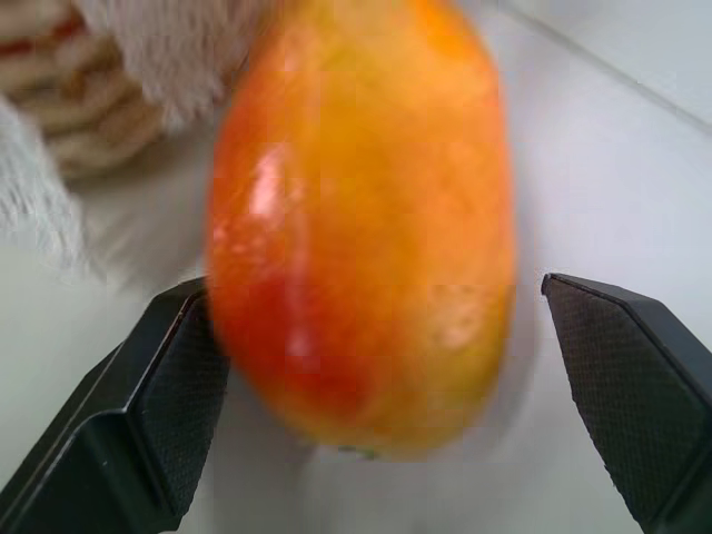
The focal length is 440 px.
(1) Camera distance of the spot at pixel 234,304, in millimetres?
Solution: Somewhere near 66 millimetres.
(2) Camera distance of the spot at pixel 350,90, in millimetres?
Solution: Somewhere near 65 millimetres.
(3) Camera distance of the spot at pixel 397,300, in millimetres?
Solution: Somewhere near 63 millimetres.
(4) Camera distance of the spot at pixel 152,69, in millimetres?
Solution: Somewhere near 85 millimetres.
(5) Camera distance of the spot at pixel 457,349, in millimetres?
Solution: Somewhere near 69 millimetres.
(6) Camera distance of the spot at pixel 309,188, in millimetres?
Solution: Somewhere near 62 millimetres.
